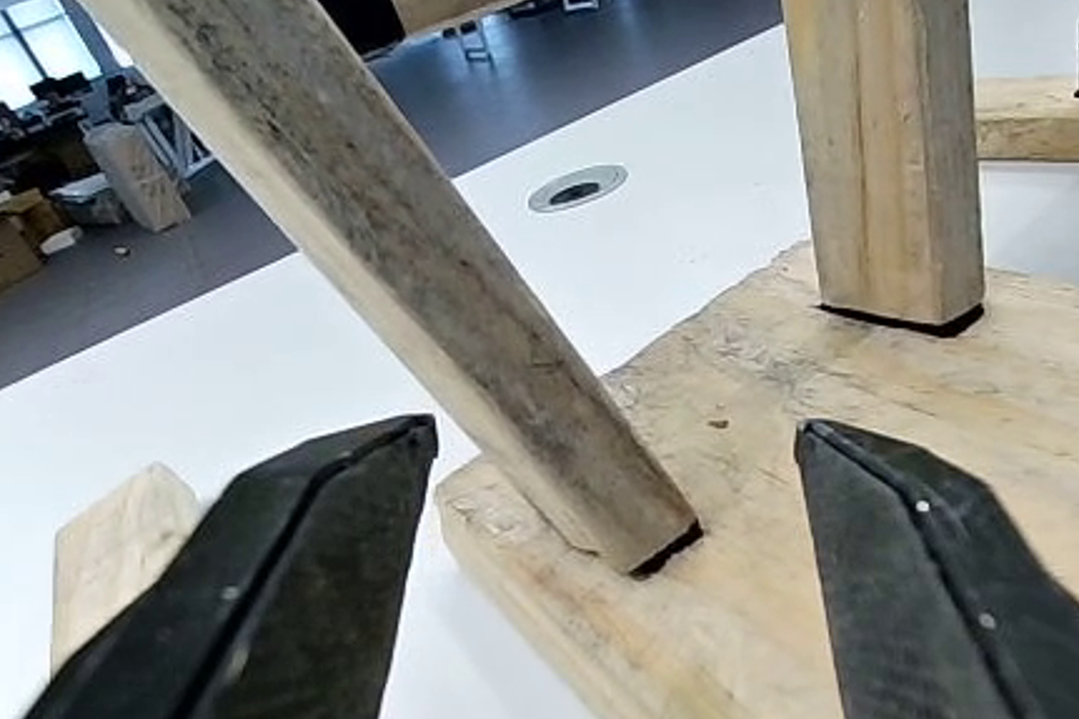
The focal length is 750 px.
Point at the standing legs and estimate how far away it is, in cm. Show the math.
Position in the image: (897, 36)
Edge pixels: (789, 53), (969, 43)
Size in pixels = sqrt((969 - 789)^2 + (53 - 43)^2) = 180 px
Real size ≈ 3.8 cm
Distance = focal length * real size / size in pixels = 750 * 3.8 / 180 = 15.8 cm
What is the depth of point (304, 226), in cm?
10.6
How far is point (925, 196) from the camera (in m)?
0.164
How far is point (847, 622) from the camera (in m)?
0.084
